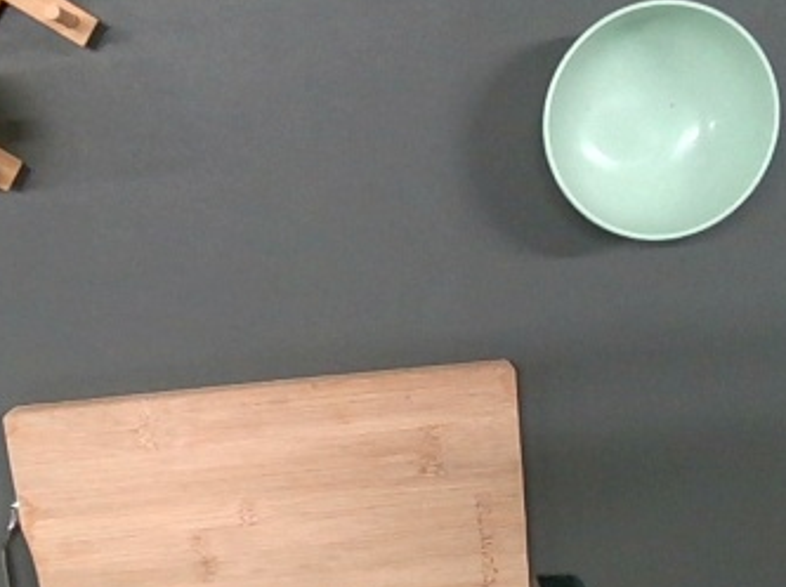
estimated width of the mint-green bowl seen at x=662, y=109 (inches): 5.2
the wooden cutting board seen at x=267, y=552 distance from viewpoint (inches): 23.8
